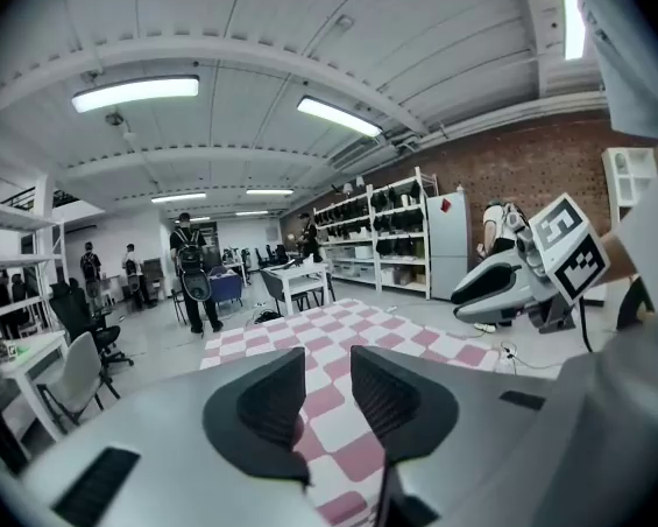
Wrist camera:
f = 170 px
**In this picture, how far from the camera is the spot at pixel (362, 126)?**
About 1928 millimetres.

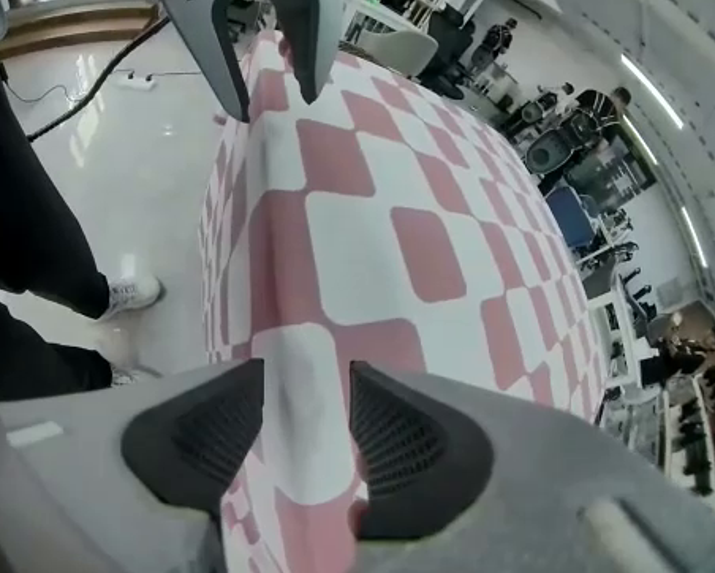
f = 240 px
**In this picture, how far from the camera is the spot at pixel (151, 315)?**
About 735 millimetres.

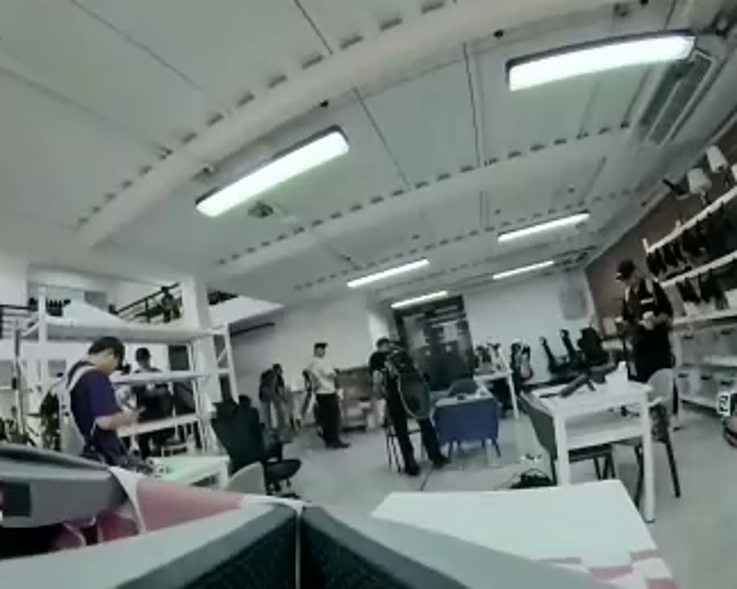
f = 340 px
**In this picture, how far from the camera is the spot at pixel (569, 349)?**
About 5118 millimetres.

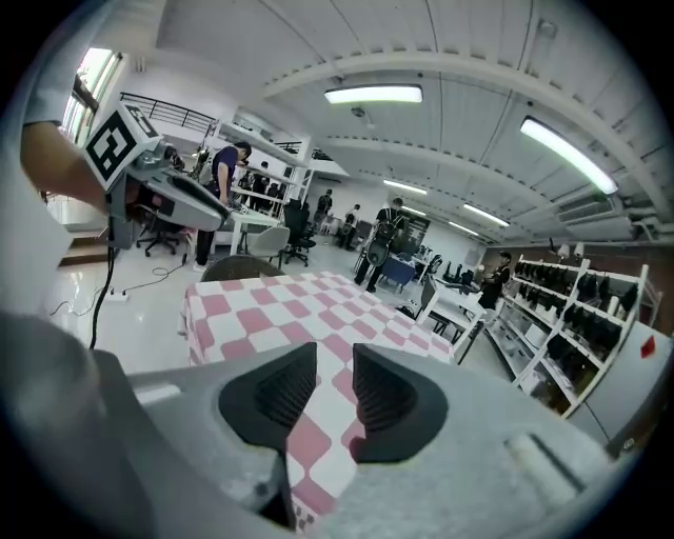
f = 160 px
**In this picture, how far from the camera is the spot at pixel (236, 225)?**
About 1560 millimetres.

